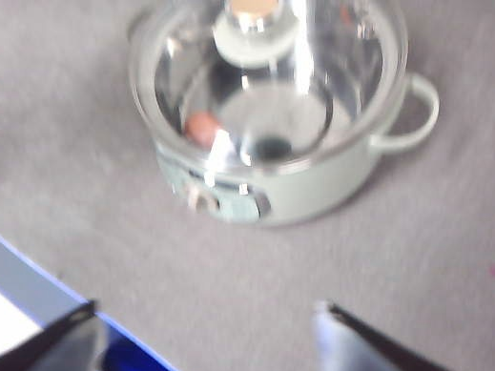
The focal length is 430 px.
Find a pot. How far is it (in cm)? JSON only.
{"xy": [298, 195], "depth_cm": 38.0}
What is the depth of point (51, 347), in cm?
9.6
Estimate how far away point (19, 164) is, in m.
0.554
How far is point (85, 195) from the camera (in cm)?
52.2
